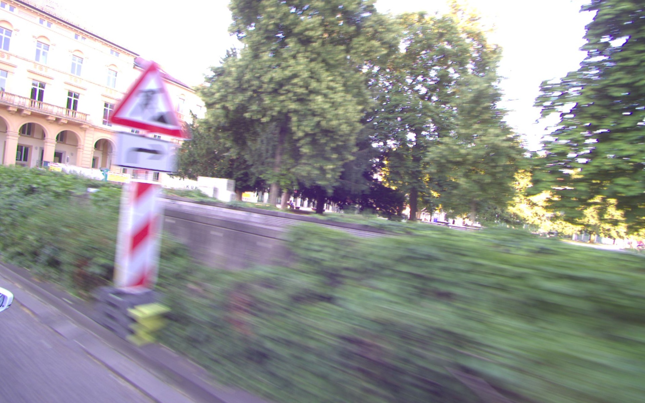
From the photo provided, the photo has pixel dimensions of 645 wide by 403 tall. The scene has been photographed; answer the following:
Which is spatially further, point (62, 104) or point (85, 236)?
point (62, 104)

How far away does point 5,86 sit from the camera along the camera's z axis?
3377 centimetres

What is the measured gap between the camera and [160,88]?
326 cm

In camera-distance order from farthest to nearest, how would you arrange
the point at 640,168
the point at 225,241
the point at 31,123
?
the point at 31,123
the point at 640,168
the point at 225,241

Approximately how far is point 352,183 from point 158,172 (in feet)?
58.6

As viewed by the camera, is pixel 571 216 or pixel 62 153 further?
pixel 62 153

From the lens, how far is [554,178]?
538 inches

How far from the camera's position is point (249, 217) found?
8820mm

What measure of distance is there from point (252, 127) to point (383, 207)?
1890 centimetres

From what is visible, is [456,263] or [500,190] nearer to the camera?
[456,263]

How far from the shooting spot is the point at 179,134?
137 inches

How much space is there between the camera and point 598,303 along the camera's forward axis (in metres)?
2.14

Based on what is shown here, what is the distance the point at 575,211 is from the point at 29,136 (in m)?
57.8

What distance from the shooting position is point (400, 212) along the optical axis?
31932 millimetres

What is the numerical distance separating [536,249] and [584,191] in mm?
10137

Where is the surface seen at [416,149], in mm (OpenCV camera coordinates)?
(6205, -3933, 22344)

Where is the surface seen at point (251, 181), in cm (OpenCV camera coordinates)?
(-576, -225, 2625)

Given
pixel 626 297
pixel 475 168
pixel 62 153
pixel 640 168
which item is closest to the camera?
pixel 626 297

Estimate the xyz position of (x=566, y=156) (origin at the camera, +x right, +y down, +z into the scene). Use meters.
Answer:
(9.15, -1.96, 12.52)

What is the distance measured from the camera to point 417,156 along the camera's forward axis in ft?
72.7

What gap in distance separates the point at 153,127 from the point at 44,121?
45.2 m

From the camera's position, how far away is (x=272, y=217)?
8509 mm

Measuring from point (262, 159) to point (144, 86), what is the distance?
18996 millimetres
